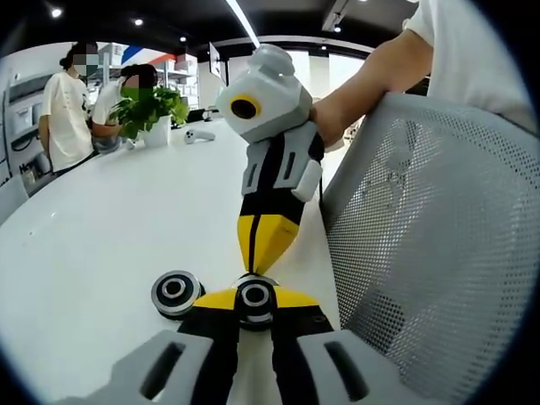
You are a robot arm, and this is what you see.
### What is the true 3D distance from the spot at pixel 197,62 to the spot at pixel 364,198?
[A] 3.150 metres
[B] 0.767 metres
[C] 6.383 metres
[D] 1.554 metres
C

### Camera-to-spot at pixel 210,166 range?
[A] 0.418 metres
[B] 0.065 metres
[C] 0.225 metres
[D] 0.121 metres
A

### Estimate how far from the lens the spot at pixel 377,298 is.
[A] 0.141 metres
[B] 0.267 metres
A

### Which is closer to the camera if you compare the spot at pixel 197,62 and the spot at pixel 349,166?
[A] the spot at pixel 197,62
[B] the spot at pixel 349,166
B

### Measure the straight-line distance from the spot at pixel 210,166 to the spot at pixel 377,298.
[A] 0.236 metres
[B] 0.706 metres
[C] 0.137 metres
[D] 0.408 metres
D

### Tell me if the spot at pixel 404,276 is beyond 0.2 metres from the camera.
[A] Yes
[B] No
B

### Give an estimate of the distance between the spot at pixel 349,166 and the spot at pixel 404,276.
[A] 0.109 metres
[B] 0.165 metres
B

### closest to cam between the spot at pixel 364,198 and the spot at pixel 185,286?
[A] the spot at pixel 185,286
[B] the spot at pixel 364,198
A

